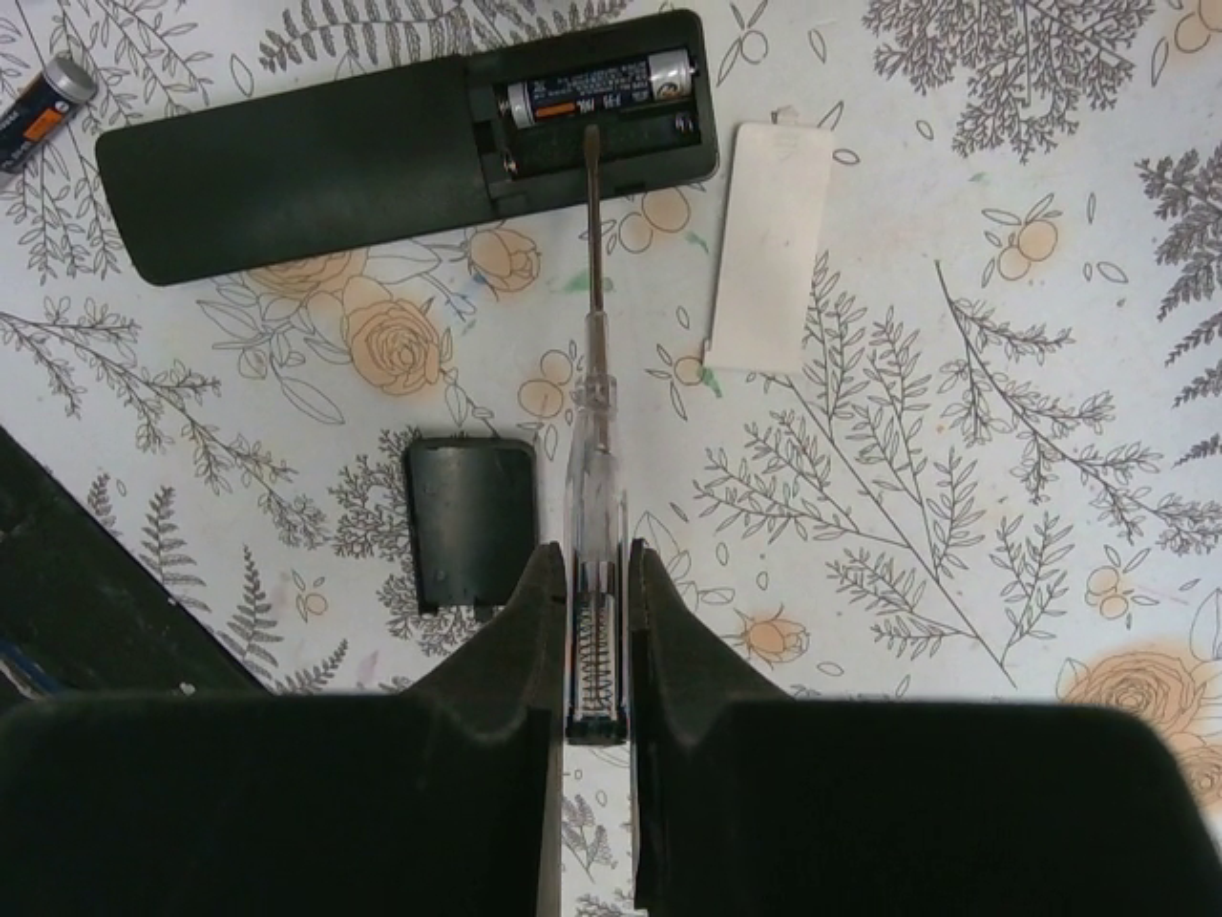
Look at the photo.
### Imagine looking back at the camera from the far side of the scene. Would the screwdriver at (596, 505) be on your right or left compared to the white card at (783, 161)?
right

### If you cropped inward from the right edge of this photo, which would be cut off first, the screwdriver at (596, 505) or the white card at (783, 161)?
the white card

